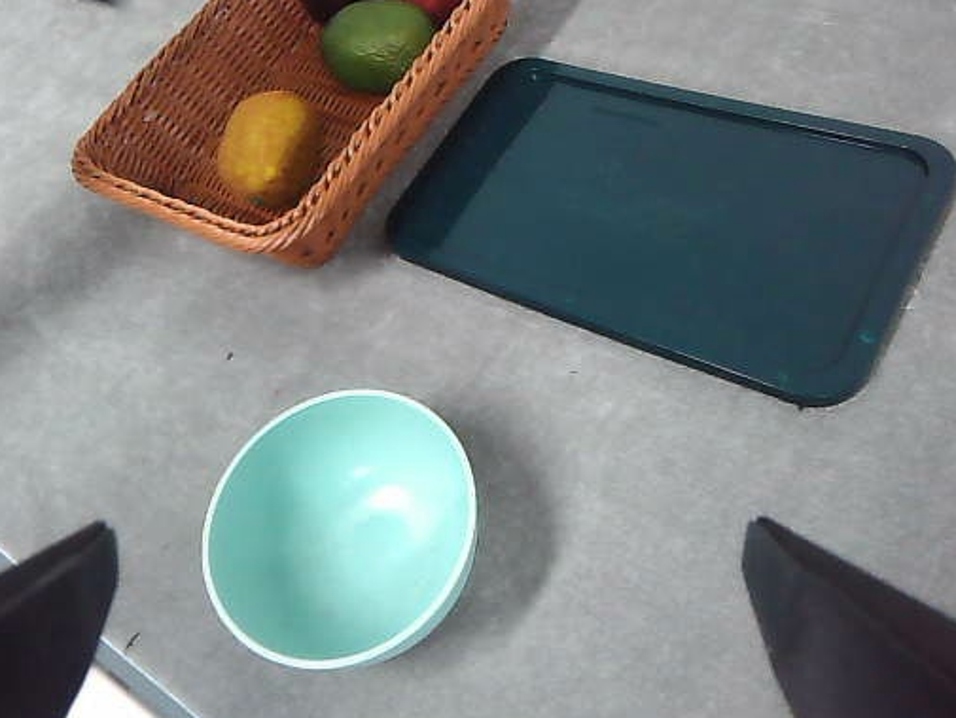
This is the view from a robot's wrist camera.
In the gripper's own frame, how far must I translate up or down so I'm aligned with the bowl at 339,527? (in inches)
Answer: 6.3 inches down
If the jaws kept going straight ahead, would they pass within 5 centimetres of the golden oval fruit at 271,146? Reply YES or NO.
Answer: NO
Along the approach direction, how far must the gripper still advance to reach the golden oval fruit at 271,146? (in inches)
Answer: ~16.0 inches
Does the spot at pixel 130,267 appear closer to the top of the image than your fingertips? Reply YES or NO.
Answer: YES
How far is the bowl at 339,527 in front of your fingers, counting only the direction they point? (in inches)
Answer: ~9.7 inches
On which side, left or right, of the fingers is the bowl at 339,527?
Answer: Left
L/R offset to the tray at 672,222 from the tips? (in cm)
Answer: 12.8 centimetres to the right
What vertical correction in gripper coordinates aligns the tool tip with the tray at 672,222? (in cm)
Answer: 3.2 centimetres down
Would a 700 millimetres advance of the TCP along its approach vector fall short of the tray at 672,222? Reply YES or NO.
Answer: NO
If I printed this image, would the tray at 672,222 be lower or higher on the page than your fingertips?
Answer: Higher
